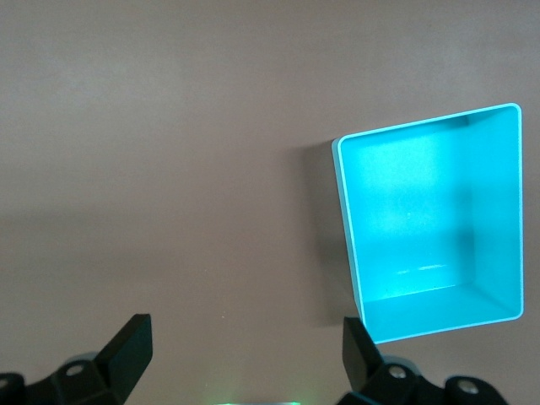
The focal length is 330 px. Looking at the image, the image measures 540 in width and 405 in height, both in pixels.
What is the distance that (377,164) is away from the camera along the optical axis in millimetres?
535

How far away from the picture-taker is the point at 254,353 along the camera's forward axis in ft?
2.03

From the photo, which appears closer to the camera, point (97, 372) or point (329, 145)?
point (97, 372)

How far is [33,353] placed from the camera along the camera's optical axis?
0.61 m

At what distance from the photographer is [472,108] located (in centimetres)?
51.5

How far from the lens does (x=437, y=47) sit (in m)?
0.49

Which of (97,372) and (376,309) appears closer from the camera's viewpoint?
(97,372)

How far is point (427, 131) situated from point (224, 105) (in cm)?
32.7

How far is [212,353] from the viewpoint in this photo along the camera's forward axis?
2.023ft

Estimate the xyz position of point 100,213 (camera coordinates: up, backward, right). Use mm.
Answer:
(-17, -548, -289)

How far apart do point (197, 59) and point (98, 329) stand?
0.51 metres

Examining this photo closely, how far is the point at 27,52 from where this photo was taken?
487 millimetres

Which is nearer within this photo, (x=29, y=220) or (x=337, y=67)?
(x=337, y=67)

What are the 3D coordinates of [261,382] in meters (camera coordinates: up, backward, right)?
(-0.349, -0.634, -0.020)

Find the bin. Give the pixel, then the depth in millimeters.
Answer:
(344, 202), 493 millimeters

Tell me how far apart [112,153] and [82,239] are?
6.41 inches

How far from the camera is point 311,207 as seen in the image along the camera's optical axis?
0.55m

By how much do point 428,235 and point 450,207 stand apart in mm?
61
